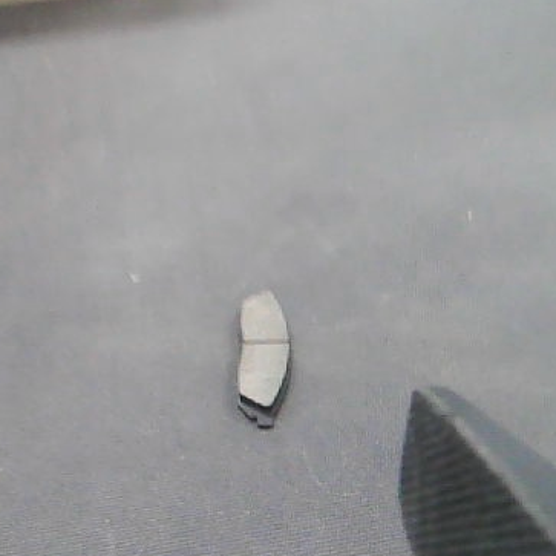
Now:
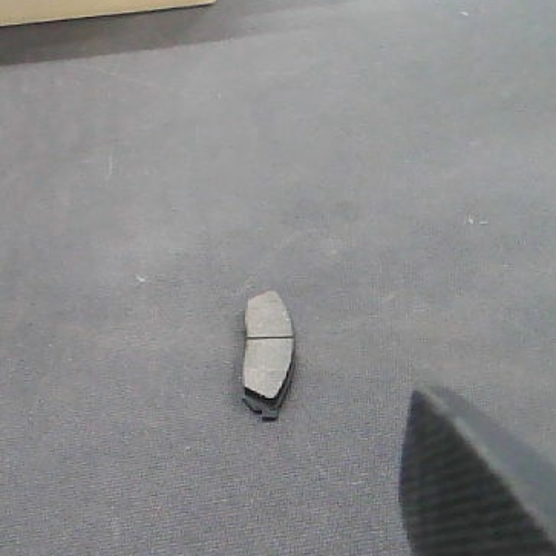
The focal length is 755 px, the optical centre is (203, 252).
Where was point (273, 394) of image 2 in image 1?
[269, 401]
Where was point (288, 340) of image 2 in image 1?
[284, 344]
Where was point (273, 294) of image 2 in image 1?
[269, 295]
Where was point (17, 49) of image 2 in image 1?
[5, 28]
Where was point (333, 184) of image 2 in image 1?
[329, 175]
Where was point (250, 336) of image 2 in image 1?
[245, 339]
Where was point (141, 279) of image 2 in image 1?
[135, 278]
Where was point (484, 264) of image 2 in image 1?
[483, 261]
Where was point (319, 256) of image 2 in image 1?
[315, 253]
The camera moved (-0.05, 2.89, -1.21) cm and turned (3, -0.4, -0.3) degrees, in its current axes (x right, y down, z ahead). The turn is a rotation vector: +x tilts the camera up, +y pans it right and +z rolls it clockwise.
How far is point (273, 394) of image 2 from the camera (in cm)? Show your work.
Same point in image 1: (269, 401)
Lens distortion: small
Without the rotation = (269, 401) rotated by (-3, 0.4, 0.3) degrees = (274, 443)
Disparity in y = 443 − 394 = 49 px
Pixels from centre = 443 − 252 = 191 px
Depth = (focal length × move down − pixels from centre × move ahead) / disparity = (755 × 2.89 − 191 × (-1.21)) / 49 = (2181.95 − (-231.11)) / 49 = 2413.06 / 49 = 49.2 cm
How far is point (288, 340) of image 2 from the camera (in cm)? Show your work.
Same point in image 1: (284, 344)
Lens distortion: small
Without the rotation = (284, 344) rotated by (-3, 0.4, 0.3) degrees = (289, 385)
Disparity in y = 385 − 340 = 45 px
Pixels from centre = 385 − 252 = 133 px
Depth = (focal length × move down − pixels from centre × move ahead) / disparity = (755 × 2.89 − 133 × (-1.21)) / 45 = (2181.95 − (-160.93)) / 45 = 2342.88 / 45 = 52.1 cm
